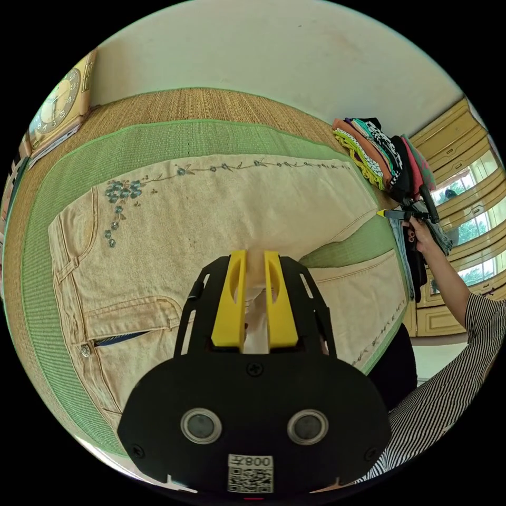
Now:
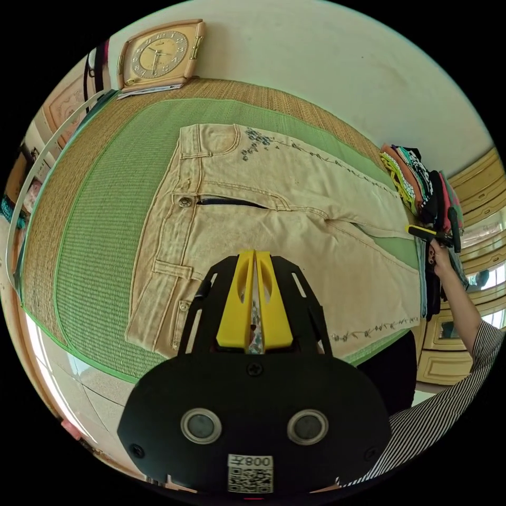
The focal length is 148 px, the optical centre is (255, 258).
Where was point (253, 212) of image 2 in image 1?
[139, 351]
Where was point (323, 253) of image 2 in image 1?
hidden
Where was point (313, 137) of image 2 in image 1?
[228, 138]
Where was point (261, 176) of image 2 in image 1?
[131, 277]
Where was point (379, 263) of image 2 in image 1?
[354, 306]
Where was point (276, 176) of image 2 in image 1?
[155, 263]
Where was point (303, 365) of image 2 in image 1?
on the gripper
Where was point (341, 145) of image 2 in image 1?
[277, 135]
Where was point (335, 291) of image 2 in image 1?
hidden
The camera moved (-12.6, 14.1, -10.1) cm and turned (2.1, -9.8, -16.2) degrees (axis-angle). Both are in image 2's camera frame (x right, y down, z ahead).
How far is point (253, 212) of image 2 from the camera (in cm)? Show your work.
In image 1: (139, 351)
Lens distortion: too large to triangulate
Depth: about 23.0 cm
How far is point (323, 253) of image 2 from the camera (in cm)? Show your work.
In image 1: hidden, so can't triangulate
Depth: about 25.3 cm
